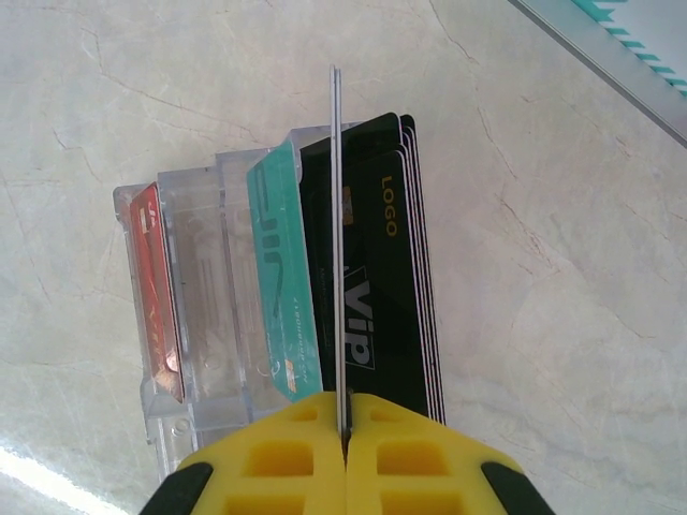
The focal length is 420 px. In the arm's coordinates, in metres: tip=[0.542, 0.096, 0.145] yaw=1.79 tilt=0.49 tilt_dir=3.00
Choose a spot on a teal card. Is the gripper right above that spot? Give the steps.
Teal card: pixel (281, 279)
Spot straight below the gripper: (325, 378)
Gap right in the picture ≈ -0.011 m
Gap up in the picture ≈ 0.028 m
Picture right, in the arm's axes = (cos(yaw), sin(yaw)) = (cos(1.79), sin(1.79)) = (-0.217, 0.976)
Picture up, in the arm's axes = (-sin(yaw), cos(yaw)) = (-0.976, -0.217)
Move = gap right × picture right + gap up × picture up = -0.011 × (-0.217, 0.976) + 0.028 × (-0.976, -0.217) = (-0.025, -0.017) m
Goal = tip + move = (0.542, 0.096) + (-0.025, -0.017) = (0.517, 0.079) m
Distance to move = √((-0.025)² + (-0.017)²) = 0.030 m
Lined up (within 0.02 m)? 0.030 ≥ 0.02, so no
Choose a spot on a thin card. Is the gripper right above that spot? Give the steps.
Thin card: pixel (376, 258)
Spot straight below the gripper: (325, 378)
Gap right in the picture ≈ 0.011 m
Gap up in the picture ≈ 0.034 m
Picture right, in the arm's axes = (cos(yaw), sin(yaw)) = (cos(1.79), sin(1.79)) = (-0.217, 0.976)
Picture up, in the arm's axes = (-sin(yaw), cos(yaw)) = (-0.976, -0.217)
Move = gap right × picture right + gap up × picture up = 0.011 × (-0.217, 0.976) + 0.034 × (-0.976, -0.217) = (-0.036, 0.003) m
Goal = tip + move = (0.542, 0.096) + (-0.036, 0.003) = (0.506, 0.099) m
Distance to move = √((-0.036)² + 0.003²) = 0.036 m
Lined up (within 0.02 m)? 0.036 ≥ 0.02, so no
